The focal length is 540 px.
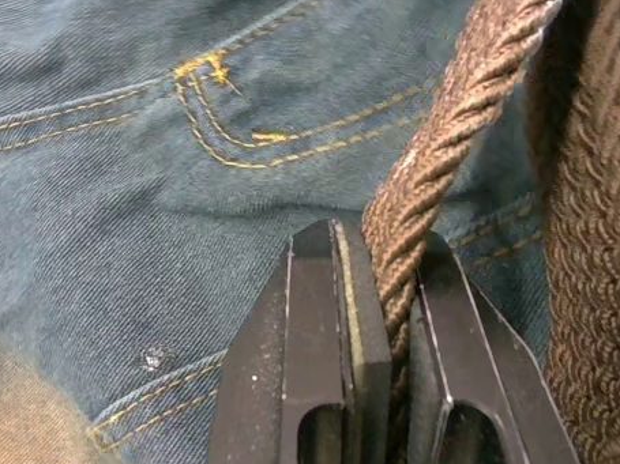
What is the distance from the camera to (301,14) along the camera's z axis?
13.4 cm

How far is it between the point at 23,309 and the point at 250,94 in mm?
93

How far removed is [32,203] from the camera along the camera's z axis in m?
0.16

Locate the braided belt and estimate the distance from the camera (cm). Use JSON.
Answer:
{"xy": [483, 65], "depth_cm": 6.8}

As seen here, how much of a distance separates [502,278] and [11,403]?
0.17 metres

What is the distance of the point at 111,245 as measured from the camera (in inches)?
6.04

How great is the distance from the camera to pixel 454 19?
11.6 cm

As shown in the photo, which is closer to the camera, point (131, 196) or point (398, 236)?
point (398, 236)

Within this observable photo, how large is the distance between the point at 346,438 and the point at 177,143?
110 millimetres

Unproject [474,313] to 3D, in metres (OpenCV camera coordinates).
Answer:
(0.021, 0.010, 0.067)

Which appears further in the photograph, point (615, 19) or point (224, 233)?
point (224, 233)

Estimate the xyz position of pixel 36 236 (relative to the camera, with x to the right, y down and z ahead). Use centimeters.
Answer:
(-7.9, 0.1, 15.9)

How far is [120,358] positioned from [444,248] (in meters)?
0.10

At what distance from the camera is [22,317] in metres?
0.17

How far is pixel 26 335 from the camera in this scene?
0.546ft

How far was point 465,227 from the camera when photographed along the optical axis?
0.379 feet

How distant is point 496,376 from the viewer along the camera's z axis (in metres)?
0.06

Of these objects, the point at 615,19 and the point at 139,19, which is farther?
the point at 139,19
